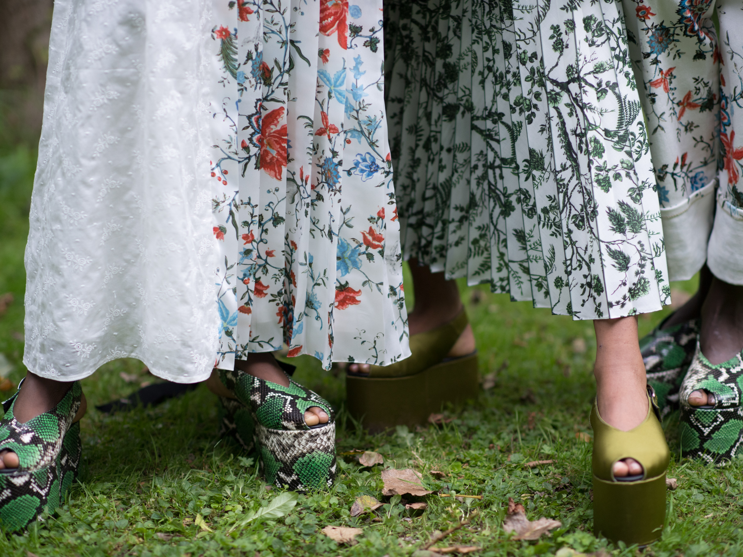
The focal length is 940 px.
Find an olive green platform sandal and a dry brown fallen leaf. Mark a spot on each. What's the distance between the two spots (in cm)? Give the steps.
Olive green platform sandal: pixel (630, 493), depth ≈ 112.4 cm
Dry brown fallen leaf: pixel (525, 524), depth ≈ 118.3 cm
Difference across the image ≈ 12.8 cm
Depth difference = 118.3 − 112.4 = 5.9 cm
Straight-line distance = √(difference across the image² + depth difference²) = √(12.8² + 5.9²) = 14.1 cm
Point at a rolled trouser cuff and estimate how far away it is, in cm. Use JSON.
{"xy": [688, 232], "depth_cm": 144.8}
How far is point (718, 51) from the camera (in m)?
1.382
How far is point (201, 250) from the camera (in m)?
1.189
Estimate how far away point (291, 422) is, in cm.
127.4
